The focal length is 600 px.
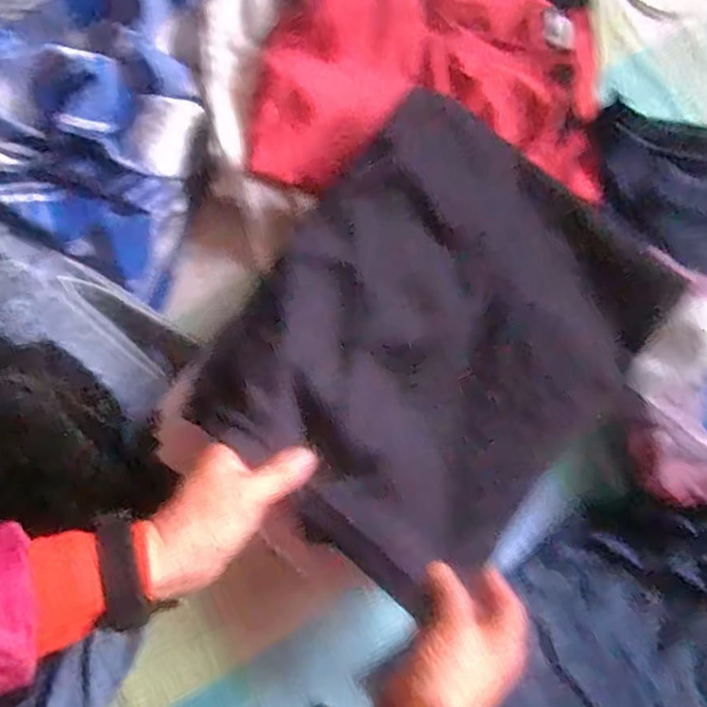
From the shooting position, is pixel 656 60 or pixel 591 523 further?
pixel 656 60

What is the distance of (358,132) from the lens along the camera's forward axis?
1.646 feet

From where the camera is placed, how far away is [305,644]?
1.631ft

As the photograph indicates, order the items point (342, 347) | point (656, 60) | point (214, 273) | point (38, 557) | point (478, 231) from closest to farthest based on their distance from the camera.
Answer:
1. point (38, 557)
2. point (342, 347)
3. point (478, 231)
4. point (214, 273)
5. point (656, 60)

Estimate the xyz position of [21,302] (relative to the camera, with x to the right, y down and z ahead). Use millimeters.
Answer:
(-281, -43, 502)

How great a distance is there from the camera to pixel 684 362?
504 millimetres

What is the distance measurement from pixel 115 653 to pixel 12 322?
11.36 inches

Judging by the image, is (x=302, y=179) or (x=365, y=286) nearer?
(x=365, y=286)

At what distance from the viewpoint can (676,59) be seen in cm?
62.1

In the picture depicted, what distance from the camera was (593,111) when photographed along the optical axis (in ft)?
1.924

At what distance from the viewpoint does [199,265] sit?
21.64 inches

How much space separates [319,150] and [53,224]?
0.248m

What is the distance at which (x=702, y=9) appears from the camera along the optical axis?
0.637 meters

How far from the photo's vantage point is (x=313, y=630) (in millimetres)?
500

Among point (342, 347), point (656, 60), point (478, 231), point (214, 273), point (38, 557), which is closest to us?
point (38, 557)

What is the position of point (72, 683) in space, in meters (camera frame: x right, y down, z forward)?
(-0.225, 0.264, 0.474)

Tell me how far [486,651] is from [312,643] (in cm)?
17.4

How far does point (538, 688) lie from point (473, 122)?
0.462 m

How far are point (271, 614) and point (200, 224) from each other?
13.73 inches

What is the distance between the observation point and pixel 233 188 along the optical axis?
525 mm

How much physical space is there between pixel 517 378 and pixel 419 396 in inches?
3.27

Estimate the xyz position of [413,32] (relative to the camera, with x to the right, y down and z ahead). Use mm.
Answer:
(54, -289, 539)

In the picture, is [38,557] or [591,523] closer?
[38,557]
